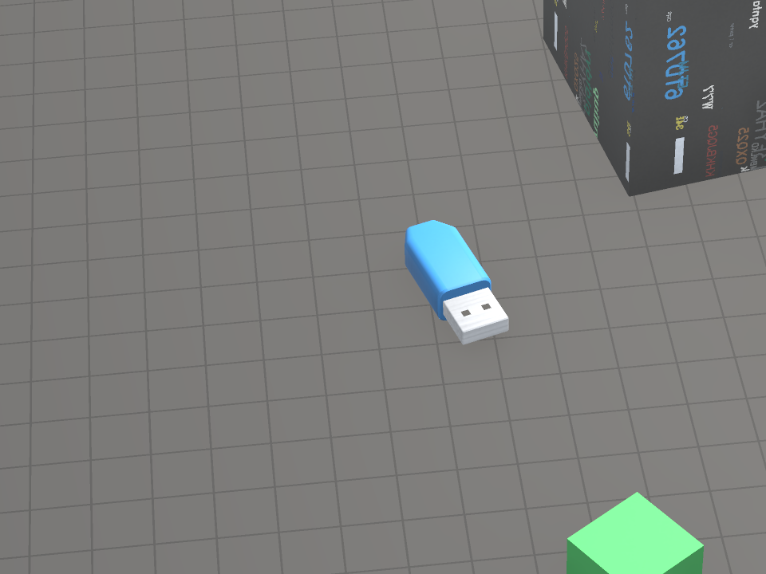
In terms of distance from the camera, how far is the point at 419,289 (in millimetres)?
631

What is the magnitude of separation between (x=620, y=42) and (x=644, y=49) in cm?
1.1

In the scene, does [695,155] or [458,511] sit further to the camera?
[695,155]

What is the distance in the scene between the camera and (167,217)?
65.4cm

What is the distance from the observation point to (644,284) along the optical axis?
2.064 feet

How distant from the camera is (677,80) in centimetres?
63.1

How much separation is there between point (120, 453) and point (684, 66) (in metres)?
0.17

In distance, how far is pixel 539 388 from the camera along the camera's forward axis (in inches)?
23.78

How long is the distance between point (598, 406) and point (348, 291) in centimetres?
7.2

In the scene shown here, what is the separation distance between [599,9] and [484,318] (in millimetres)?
88

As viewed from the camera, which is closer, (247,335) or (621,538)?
(621,538)

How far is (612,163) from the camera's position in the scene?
2.167 ft

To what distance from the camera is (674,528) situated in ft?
1.78

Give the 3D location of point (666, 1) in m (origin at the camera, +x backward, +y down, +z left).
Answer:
(-0.614, -0.068, -0.068)

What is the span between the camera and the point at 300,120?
0.68 meters

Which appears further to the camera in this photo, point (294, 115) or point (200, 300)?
point (294, 115)

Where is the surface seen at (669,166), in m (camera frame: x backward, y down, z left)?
(-0.649, -0.030, -0.072)
